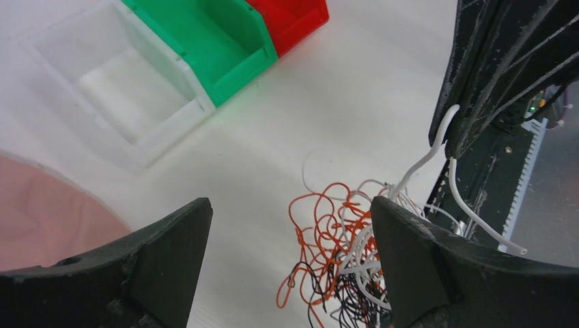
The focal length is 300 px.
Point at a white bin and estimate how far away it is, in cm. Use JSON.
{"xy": [131, 83], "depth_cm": 41.2}
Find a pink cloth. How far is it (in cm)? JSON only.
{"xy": [57, 223], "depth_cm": 32.6}
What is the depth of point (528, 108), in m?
0.517
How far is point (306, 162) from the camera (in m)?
0.420
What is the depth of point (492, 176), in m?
0.462
